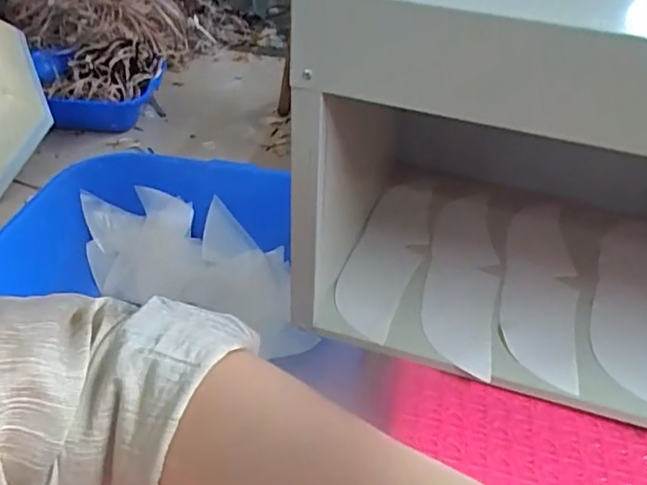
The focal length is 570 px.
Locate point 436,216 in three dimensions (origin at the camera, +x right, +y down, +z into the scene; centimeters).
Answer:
(11.9, -2.7, 60.5)

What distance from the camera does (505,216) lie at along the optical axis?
0.618m

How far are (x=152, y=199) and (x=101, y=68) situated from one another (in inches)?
77.71

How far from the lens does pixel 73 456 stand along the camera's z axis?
0.197 m

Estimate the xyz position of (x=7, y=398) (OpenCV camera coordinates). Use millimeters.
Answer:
(-101, 50, 178)

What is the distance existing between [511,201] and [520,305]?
17.1 cm

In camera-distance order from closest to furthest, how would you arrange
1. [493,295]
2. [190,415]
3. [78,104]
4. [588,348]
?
[190,415]
[588,348]
[493,295]
[78,104]

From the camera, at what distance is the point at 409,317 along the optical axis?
48.3cm

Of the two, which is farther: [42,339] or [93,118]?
[93,118]

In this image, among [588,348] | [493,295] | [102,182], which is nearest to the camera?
[588,348]

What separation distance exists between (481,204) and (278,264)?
45.9cm

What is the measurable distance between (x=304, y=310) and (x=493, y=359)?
15.4cm

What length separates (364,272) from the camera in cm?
54.0

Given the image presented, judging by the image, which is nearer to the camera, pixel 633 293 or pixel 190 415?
pixel 190 415

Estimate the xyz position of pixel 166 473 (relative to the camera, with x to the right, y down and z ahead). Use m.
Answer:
(-0.051, 0.075, 0.184)

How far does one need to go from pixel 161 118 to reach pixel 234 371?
2.595 metres

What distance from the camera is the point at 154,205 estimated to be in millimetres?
990

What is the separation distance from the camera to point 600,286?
526mm

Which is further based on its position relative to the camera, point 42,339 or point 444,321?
point 444,321

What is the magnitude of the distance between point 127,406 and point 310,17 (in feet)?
0.726

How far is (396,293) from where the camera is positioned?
1.671 feet

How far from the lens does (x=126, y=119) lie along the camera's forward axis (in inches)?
102.19

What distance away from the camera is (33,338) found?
19.6 centimetres
